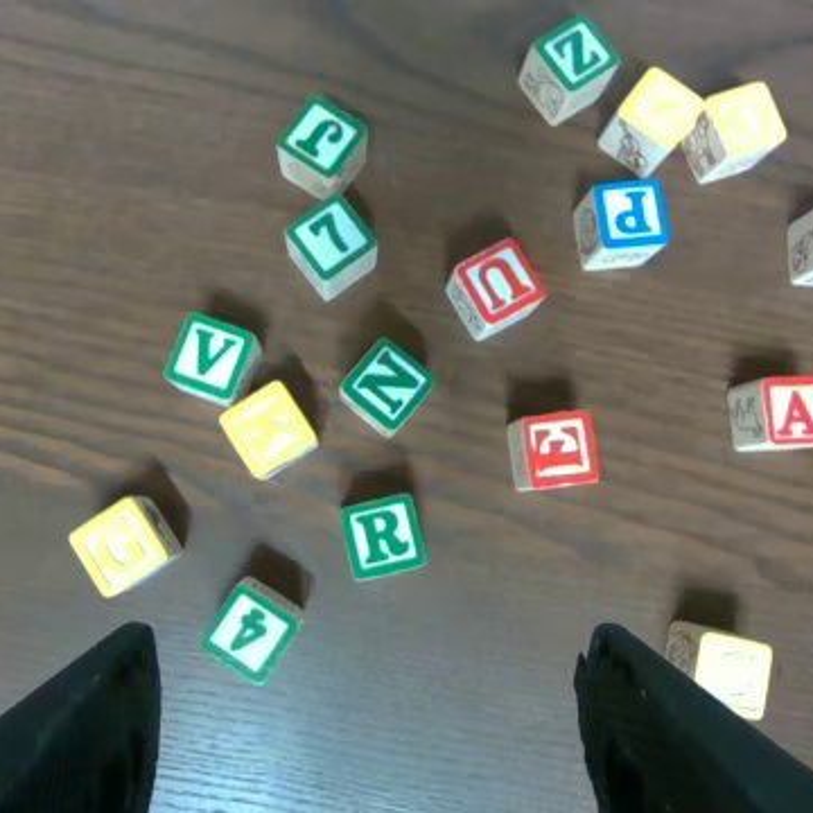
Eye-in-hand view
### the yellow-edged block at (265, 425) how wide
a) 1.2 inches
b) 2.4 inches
a

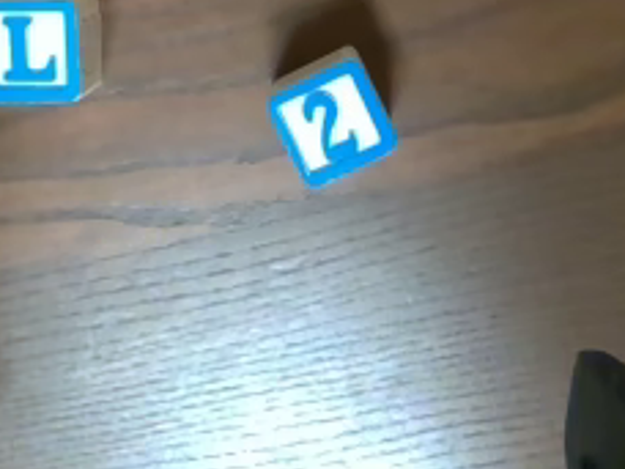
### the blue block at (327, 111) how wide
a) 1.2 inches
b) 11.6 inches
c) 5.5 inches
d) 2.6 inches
a

